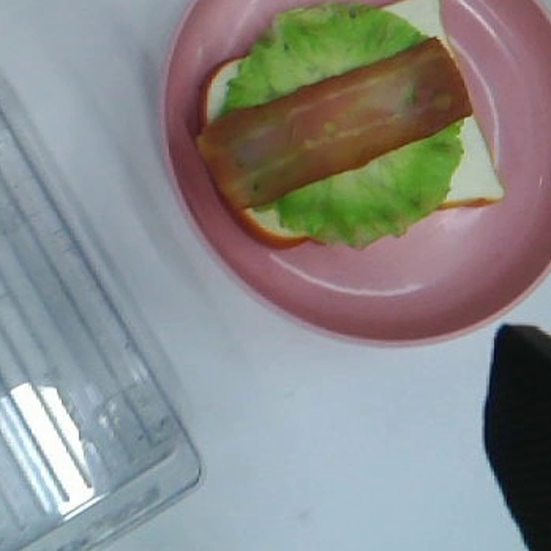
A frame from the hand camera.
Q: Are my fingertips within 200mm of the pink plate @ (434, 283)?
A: No.
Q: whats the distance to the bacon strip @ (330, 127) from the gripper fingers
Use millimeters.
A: Distance is 246mm.
